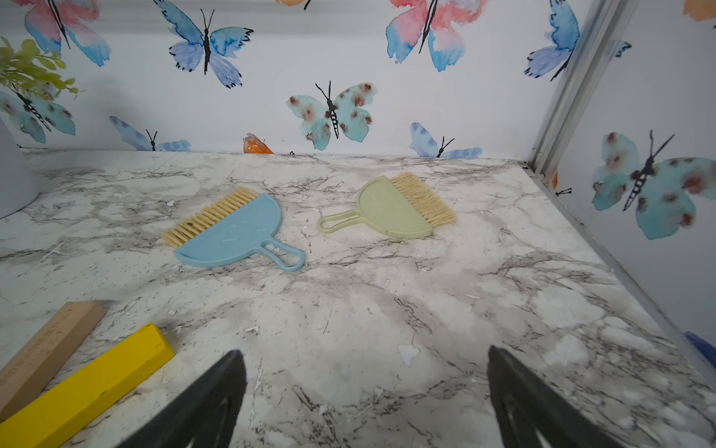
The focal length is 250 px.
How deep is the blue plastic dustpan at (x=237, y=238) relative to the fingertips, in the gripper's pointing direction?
Approx. 17.7 cm
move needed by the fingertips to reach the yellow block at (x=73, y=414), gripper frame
17.7 cm left, 7.9 cm down and 2.5 cm forward
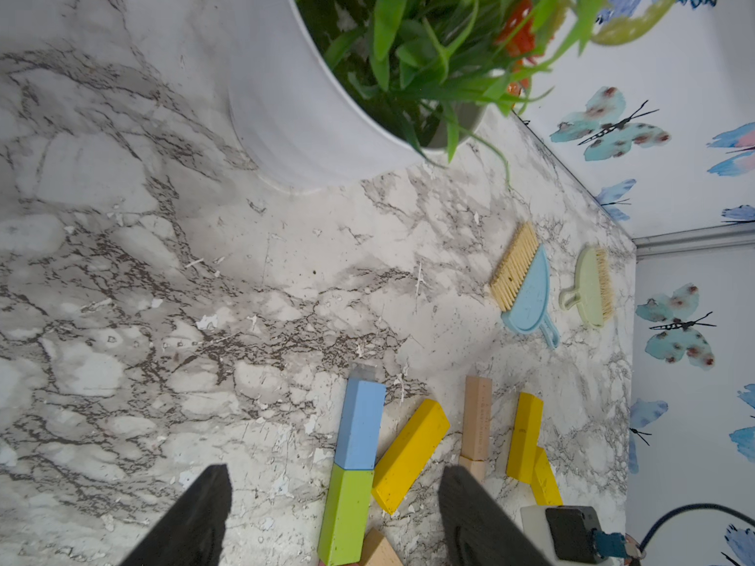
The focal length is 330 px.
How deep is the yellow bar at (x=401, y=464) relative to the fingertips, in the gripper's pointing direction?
Approx. 11.7 cm
